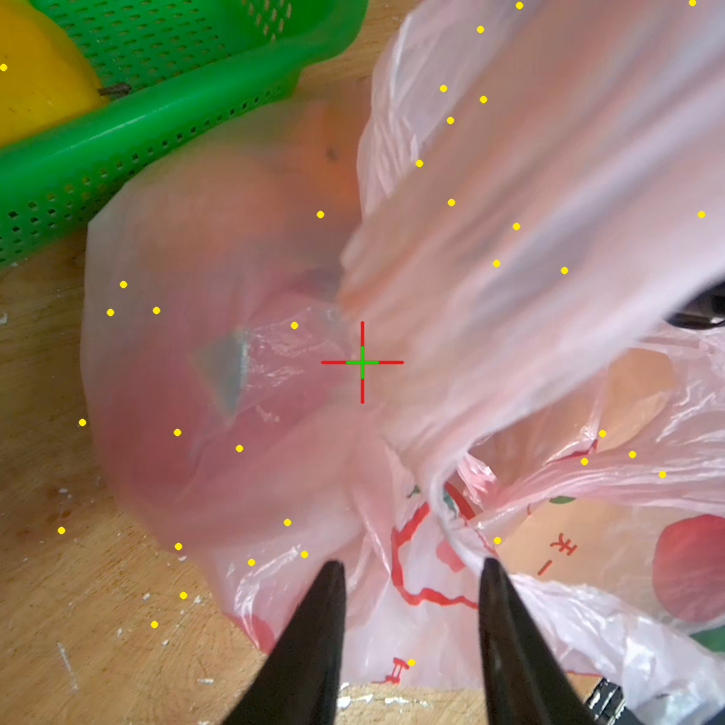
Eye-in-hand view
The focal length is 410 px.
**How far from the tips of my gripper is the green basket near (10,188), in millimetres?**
169 mm

